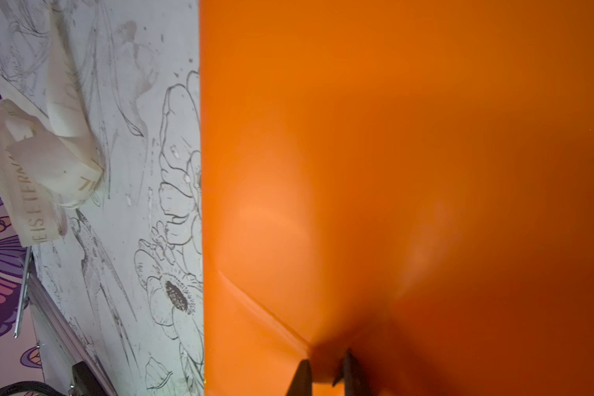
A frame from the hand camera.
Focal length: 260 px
1. Could you tell me how far to the left or right the cream printed ribbon at <40, 166> is from the fingers?
A. 17.4 cm left
B. 17.4 cm right
A
2. What is the projected distance from the fingertips to the cream printed ribbon at <40, 166> along the approach direction?
A. 10.0 cm
B. 5.8 cm
C. 17.1 cm
D. 3.4 cm
A
3. In this wrist-cam shot, should you move up or down to point straight at the cream printed ribbon at <40, 166>?
A. up
B. down
A
